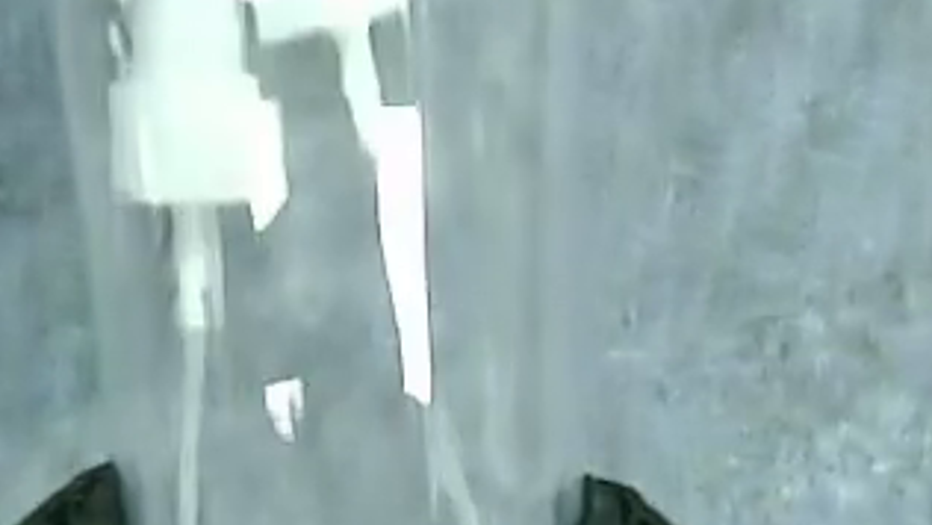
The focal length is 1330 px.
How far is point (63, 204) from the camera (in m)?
0.19
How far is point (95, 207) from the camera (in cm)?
18.7
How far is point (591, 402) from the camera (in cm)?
20.4
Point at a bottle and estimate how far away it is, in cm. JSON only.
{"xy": [314, 33], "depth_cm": 17.0}
